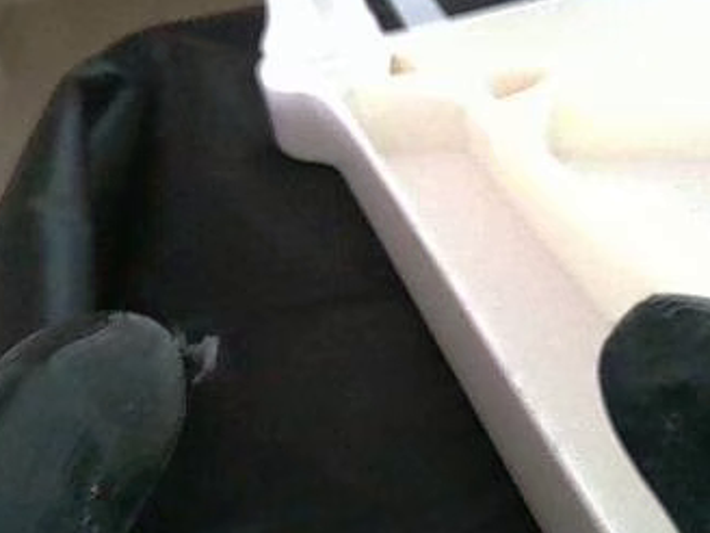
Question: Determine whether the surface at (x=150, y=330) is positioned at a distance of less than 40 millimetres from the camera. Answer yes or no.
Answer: No.

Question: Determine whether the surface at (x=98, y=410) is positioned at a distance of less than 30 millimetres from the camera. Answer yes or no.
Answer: No.

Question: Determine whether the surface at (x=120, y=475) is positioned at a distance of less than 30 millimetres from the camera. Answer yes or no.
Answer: No.

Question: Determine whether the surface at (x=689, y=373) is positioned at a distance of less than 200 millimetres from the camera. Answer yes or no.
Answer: Yes.

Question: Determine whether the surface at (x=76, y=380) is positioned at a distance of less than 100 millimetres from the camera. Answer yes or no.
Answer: Yes.

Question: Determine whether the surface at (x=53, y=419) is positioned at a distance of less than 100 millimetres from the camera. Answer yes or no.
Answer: Yes.

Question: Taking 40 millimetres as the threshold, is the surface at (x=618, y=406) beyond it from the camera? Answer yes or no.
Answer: Yes.

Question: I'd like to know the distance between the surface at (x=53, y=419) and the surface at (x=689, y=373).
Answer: 59 millimetres.

